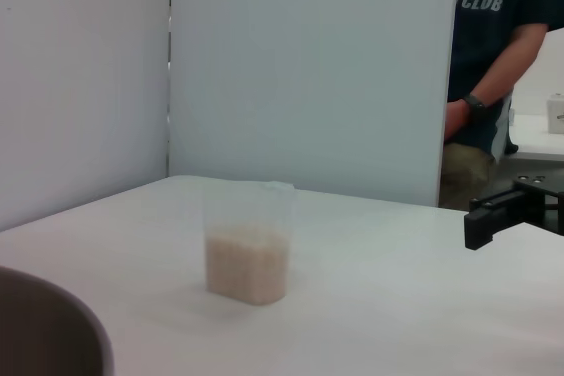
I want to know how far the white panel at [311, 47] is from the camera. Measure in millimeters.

approximately 796 mm

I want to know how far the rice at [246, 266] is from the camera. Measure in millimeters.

approximately 434 mm

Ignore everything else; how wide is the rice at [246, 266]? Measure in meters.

approximately 0.060 m

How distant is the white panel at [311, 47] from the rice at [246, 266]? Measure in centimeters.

approximately 42.2 cm

